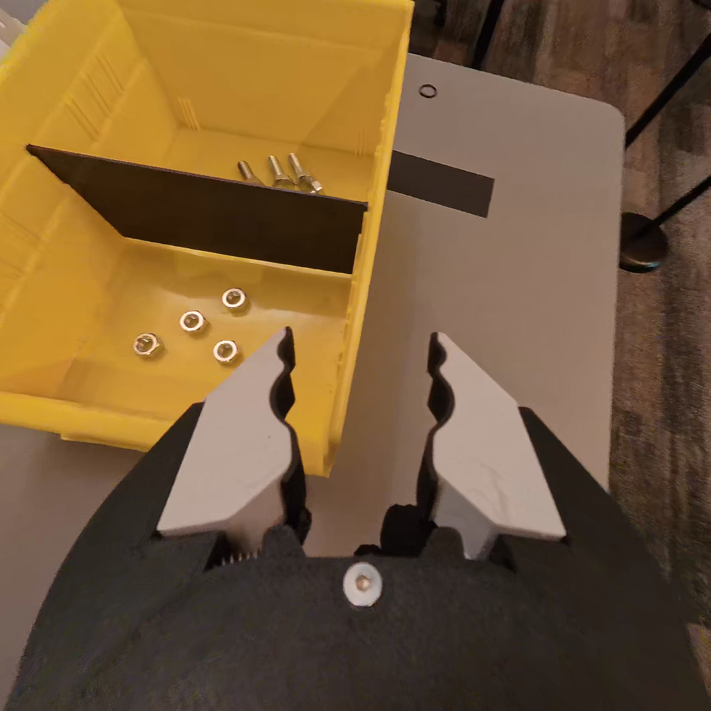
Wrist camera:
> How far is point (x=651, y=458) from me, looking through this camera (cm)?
That's 89.2 cm.
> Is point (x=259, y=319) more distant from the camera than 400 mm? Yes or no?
No.
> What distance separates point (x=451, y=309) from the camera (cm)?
25.5 cm from the camera.
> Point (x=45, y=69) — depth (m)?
I'd estimate 0.196 m.
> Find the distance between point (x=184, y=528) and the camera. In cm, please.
Point (x=184, y=528) sits about 6.1 cm away.
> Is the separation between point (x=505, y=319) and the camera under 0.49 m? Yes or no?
Yes.
